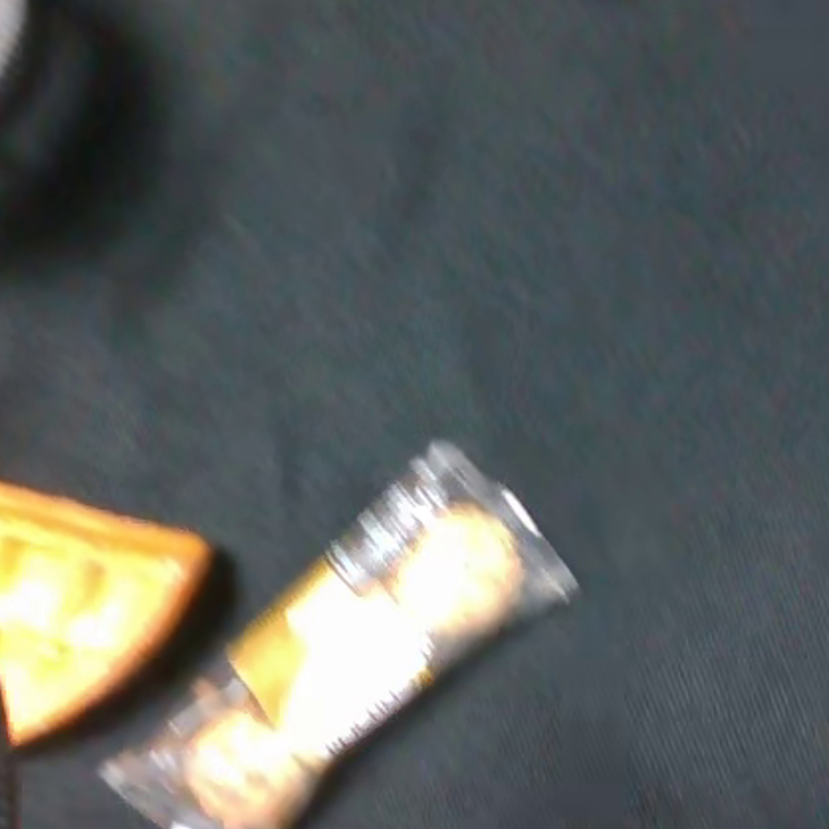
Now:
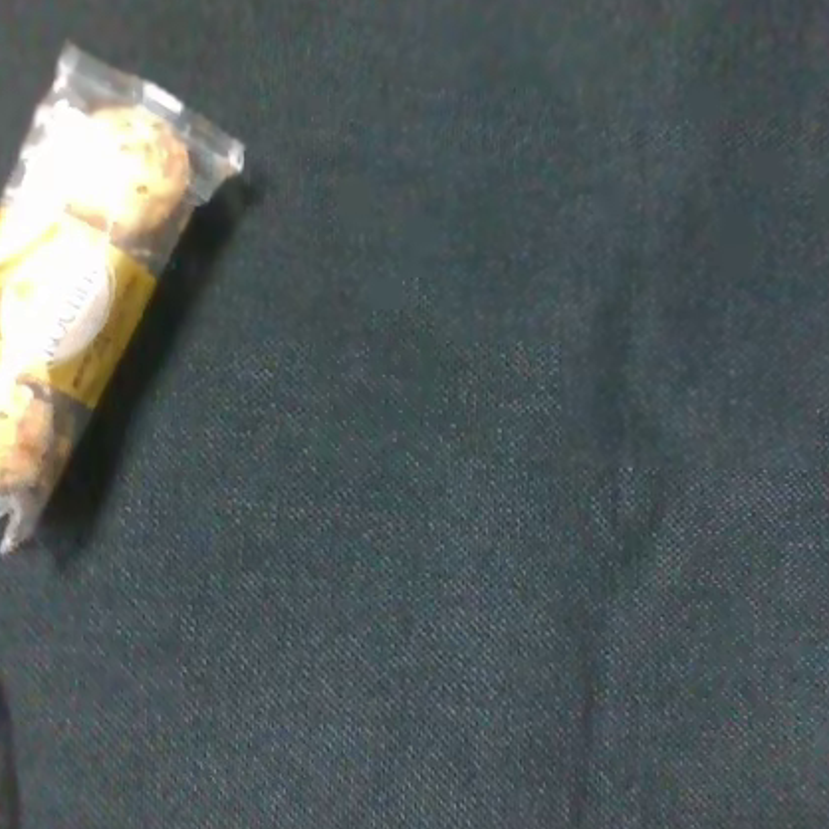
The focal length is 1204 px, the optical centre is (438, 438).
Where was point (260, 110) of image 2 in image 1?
[601, 523]
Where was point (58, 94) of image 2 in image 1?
[423, 479]
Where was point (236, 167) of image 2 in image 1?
[560, 593]
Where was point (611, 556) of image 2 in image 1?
out of view
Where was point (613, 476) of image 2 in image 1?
out of view
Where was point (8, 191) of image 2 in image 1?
[340, 556]
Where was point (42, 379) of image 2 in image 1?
[313, 764]
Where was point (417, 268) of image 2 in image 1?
[684, 723]
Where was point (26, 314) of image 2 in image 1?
[320, 696]
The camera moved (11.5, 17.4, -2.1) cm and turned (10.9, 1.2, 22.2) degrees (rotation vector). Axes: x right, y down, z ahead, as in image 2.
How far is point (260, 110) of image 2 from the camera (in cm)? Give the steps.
In image 1: (601, 523)
Lens distortion: small
Without the rotation = (601, 523) rotated by (-10.9, -1.2, -22.2) degrees = (645, 687)
Disparity in y = 687 − 110 = 577 px
Pixels from centre = 687 − 438 = 249 px
Depth = (focal length × move down − pixels from centre × move ahead) ÷ disparity = (1204 × 17.4 − 249 × (-2.1)) ÷ 577 = (20949.6 − (-522.9)) ÷ 577 = 21472.5 ÷ 577 = 37.2 cm
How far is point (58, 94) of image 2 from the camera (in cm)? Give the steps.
In image 1: (423, 479)
Lens distortion: small
Without the rotation = (423, 479) rotated by (-10.9, -1.2, -22.2) degrees = (459, 715)
Disparity in y = 715 − 94 = 621 px
Pixels from centre = 715 − 438 = 277 px
Depth = (focal length × move down − pixels from centre × move ahead) ÷ disparity = (1204 × 17.4 − 277 × (-2.1)) ÷ 621 = (20949.6 − (-581.7)) ÷ 621 = 21531.3 ÷ 621 = 34.7 cm
